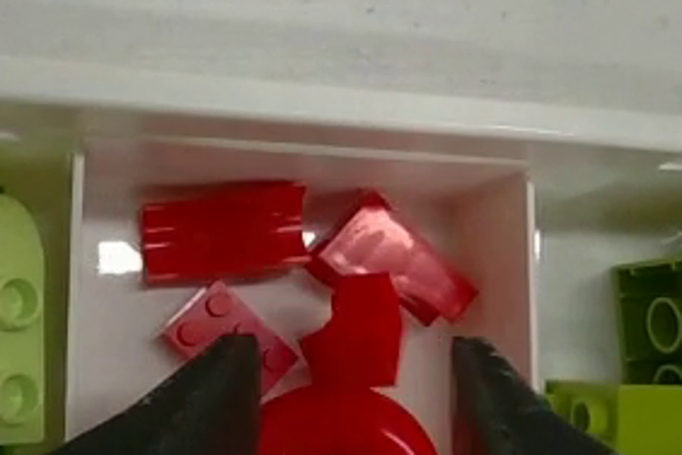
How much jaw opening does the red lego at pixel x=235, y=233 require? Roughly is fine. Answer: 2 cm
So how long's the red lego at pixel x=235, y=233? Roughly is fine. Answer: 3 cm
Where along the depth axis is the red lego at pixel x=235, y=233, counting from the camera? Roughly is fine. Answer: 19 cm
